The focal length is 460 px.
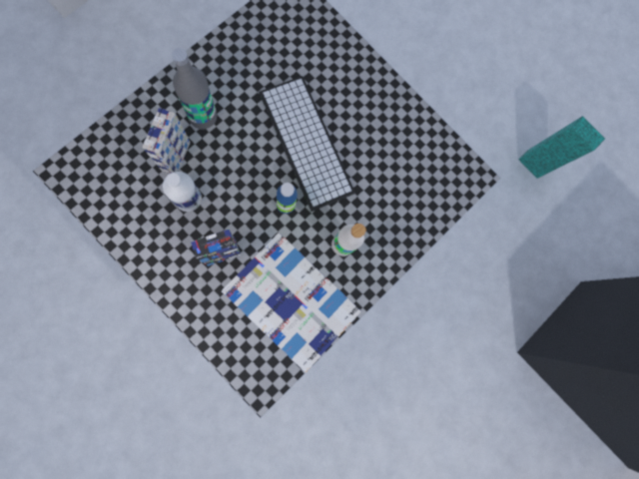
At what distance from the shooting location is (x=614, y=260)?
216.6cm

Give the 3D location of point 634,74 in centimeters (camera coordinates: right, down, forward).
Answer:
(160.1, -84.0, 232.6)

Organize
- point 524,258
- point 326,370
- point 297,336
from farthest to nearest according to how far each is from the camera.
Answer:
point 524,258, point 326,370, point 297,336

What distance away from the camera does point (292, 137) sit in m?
1.223

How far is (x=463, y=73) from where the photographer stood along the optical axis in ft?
7.334

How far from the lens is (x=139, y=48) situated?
6.879 ft

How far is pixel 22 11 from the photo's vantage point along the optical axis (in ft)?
6.791

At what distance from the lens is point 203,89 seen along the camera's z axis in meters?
1.039

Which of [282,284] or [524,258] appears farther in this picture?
[524,258]

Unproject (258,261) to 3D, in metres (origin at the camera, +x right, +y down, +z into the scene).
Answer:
(-0.159, 0.058, 1.183)

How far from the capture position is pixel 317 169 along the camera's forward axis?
1217 millimetres

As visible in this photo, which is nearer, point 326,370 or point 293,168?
point 293,168

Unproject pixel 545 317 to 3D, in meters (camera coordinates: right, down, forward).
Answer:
(1.034, 0.358, 2.093)

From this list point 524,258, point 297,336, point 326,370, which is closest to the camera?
point 297,336

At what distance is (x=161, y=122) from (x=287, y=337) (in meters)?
0.595

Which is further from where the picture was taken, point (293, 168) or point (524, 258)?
point (524, 258)

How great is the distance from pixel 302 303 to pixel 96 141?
681mm

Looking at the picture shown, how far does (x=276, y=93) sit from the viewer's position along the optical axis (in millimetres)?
1237

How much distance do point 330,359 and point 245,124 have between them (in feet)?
3.738

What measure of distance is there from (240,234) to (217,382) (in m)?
0.977

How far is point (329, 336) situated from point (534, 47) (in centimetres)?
195.9

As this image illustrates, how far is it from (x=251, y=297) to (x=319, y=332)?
0.195 m

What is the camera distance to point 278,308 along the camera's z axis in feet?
3.838
